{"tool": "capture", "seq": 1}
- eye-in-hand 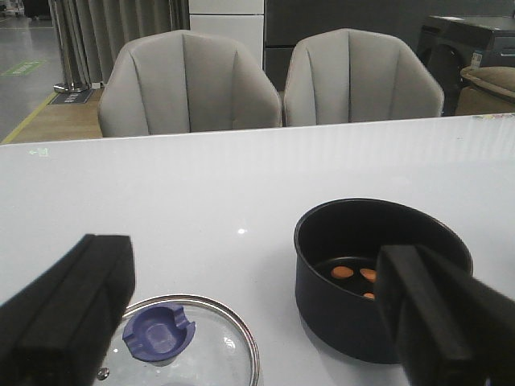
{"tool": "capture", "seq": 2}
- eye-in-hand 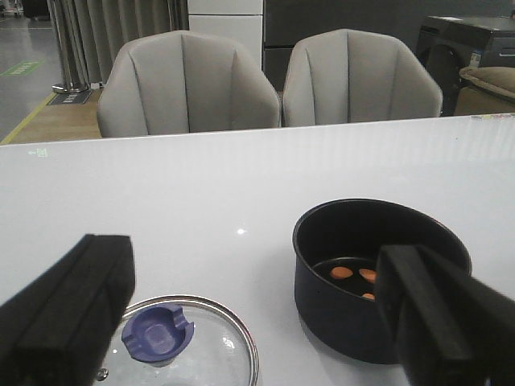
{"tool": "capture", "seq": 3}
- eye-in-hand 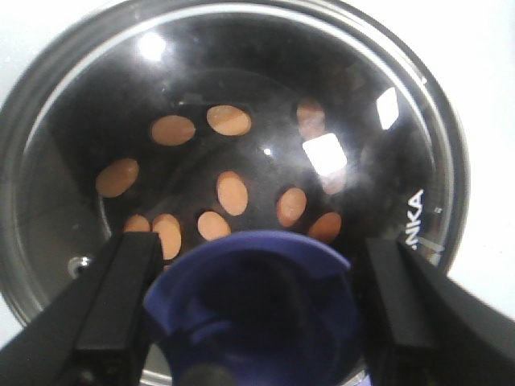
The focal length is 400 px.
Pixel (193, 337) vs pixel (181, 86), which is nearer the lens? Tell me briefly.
The nearer one is pixel (193, 337).

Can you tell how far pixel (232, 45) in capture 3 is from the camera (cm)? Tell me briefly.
It's about 20 centimeters away.

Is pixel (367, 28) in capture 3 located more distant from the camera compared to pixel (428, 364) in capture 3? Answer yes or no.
Yes

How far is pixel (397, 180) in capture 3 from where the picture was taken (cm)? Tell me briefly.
Roughly 21 centimeters from the viewpoint.

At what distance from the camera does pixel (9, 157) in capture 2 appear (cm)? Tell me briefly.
76 centimeters or so.

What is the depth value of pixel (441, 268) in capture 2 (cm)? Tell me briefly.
Roughly 9 centimeters.

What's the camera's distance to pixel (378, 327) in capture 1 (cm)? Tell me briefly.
Roughly 35 centimeters.

